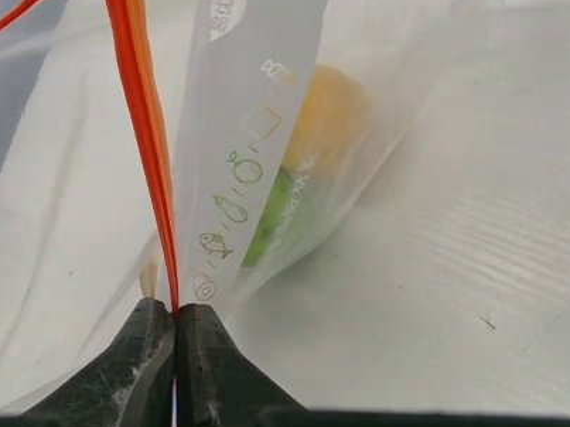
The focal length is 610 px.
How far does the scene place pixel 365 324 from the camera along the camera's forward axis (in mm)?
330

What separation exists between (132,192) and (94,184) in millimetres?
54

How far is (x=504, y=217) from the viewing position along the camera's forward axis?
30.6 centimetres

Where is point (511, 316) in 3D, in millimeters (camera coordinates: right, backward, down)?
(100, -292, 47)

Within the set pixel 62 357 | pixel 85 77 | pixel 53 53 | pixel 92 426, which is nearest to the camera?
pixel 92 426

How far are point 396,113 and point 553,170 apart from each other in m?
0.087

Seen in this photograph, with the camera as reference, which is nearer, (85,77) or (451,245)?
(451,245)

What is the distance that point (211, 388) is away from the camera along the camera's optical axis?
89 millimetres

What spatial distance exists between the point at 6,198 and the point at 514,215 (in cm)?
47.9

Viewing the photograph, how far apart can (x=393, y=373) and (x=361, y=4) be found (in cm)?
21.7

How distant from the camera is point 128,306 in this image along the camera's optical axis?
44.1 cm

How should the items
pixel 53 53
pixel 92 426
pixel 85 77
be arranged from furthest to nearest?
pixel 53 53 > pixel 85 77 > pixel 92 426

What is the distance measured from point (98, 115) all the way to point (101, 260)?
0.137 meters

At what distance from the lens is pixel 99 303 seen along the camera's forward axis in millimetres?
461

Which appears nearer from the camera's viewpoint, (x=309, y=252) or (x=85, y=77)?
(x=309, y=252)

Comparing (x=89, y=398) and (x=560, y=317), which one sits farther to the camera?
(x=560, y=317)

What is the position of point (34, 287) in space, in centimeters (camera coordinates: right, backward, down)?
(-22.4, -51.8, 6.6)

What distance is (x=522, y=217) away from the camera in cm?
30.1

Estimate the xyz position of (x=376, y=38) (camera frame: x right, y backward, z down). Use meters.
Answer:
(0.051, -0.369, -0.101)

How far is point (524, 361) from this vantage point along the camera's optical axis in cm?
28.4

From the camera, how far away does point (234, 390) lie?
88mm

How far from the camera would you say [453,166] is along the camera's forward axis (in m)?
0.327

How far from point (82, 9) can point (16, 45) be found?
3.60 inches
